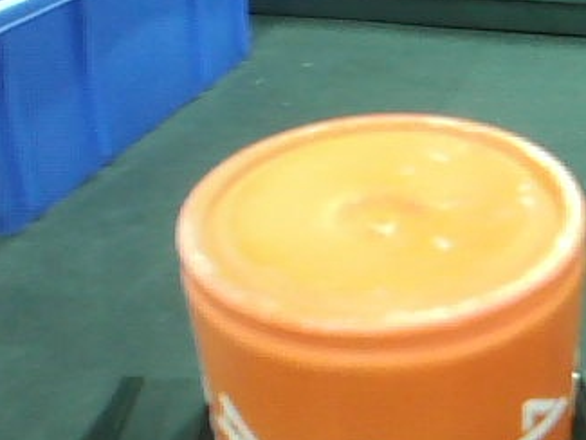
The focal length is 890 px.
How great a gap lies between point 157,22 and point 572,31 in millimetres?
489

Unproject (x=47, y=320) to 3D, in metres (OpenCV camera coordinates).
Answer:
(-0.160, 0.065, 0.614)

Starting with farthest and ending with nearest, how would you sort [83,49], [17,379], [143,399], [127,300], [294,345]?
[83,49] > [127,300] > [17,379] > [143,399] > [294,345]

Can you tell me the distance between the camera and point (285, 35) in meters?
1.108

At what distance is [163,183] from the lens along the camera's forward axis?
777 mm

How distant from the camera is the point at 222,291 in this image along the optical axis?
3.56 inches

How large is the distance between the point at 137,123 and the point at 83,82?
0.100 m

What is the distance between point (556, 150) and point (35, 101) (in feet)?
1.431

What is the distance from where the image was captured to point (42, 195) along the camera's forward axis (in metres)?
0.742

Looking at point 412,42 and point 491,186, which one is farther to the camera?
point 412,42

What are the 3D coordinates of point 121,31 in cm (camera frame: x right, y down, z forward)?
(-15.2, -16.9, 81.7)

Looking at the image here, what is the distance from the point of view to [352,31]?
1.104 m

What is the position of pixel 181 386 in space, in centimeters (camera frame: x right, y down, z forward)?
(-1.3, 2.0, 11.0)

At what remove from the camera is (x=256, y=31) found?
44.44 inches

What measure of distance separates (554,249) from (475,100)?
82.5cm

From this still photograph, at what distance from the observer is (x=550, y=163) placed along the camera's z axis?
0.107 metres

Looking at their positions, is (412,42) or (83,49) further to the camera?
(412,42)

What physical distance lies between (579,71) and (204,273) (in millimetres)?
914

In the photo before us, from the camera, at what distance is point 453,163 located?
0.108 m

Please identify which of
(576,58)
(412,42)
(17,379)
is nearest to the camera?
(17,379)

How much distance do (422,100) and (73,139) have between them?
344 millimetres

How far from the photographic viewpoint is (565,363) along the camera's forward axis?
9.4 cm

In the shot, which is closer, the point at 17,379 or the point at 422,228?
the point at 422,228
